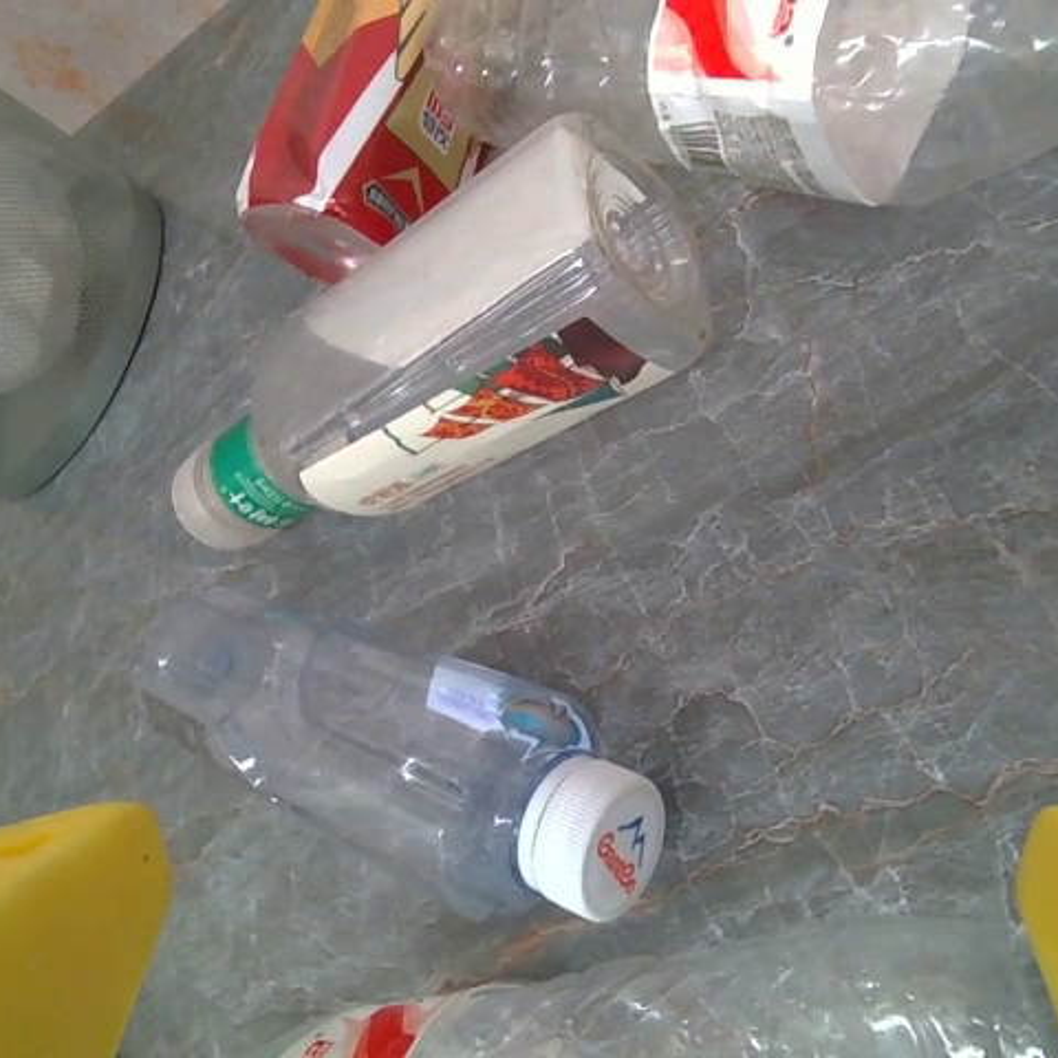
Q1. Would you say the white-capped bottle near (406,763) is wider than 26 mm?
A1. Yes

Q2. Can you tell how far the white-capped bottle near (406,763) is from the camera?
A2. 19.6 cm

